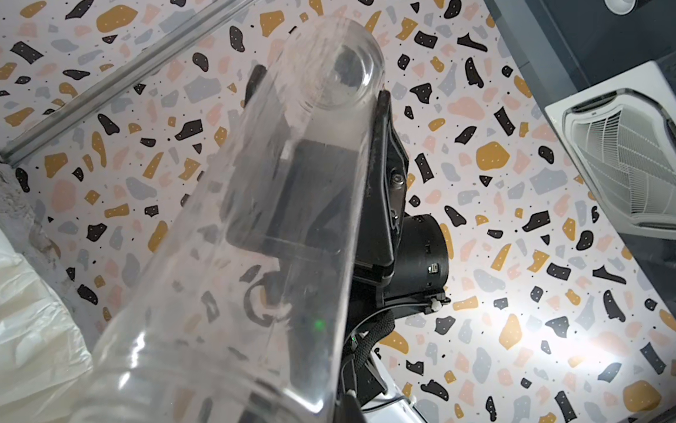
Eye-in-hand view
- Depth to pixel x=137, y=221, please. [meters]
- 0.736 m
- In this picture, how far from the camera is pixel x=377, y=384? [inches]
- 12.8 in
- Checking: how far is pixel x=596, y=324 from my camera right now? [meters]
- 0.791 m
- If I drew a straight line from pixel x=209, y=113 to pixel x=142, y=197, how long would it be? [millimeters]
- 198 mm
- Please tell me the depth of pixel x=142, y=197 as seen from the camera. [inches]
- 28.9 in
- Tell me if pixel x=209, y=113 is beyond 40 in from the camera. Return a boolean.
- false
